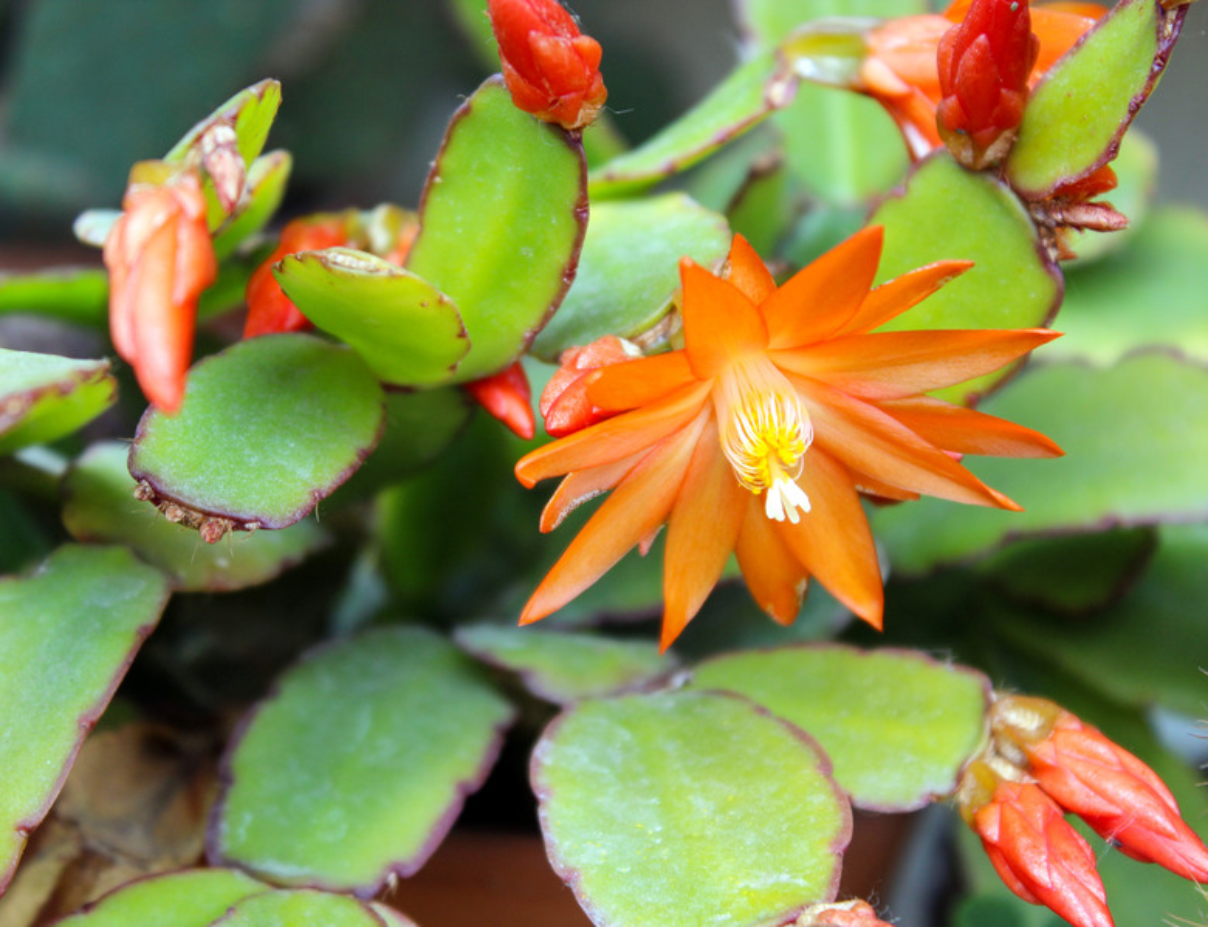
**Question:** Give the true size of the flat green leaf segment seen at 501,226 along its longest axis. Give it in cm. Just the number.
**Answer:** 3.1

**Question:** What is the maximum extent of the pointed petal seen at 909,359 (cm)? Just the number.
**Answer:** 2.8

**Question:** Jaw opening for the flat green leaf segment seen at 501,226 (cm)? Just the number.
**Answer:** 1.7

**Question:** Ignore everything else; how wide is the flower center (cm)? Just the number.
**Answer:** 0.9

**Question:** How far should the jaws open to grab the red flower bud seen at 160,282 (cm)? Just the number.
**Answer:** 0.9

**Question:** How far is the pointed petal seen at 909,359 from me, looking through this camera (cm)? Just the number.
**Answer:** 15.4

